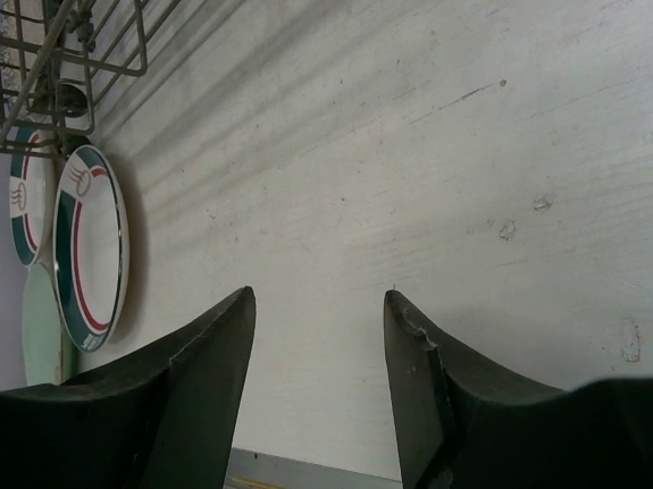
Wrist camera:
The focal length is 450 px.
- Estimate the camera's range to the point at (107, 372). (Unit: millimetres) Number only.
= 80
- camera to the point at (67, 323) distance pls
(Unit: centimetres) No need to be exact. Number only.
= 47
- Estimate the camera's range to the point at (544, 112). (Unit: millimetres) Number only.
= 153
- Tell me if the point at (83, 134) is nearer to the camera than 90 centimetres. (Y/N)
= Y
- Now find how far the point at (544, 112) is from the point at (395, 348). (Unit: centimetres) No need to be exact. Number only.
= 10
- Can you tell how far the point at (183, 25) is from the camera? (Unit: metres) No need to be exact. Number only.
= 0.34
